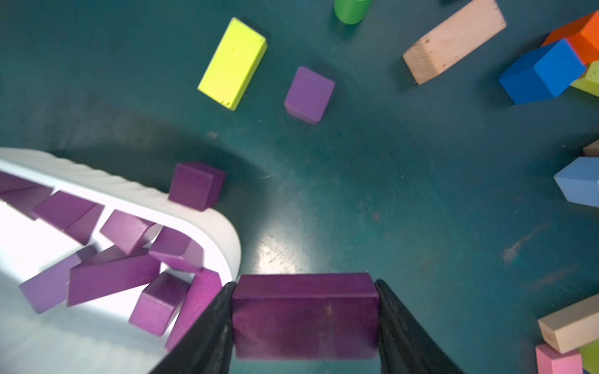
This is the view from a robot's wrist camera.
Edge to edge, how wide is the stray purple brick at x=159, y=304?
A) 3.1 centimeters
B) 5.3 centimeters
A
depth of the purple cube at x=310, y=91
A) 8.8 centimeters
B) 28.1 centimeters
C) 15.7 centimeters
C
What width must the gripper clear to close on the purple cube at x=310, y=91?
3.0 centimeters
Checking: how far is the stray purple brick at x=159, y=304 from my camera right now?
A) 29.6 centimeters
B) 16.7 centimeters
B
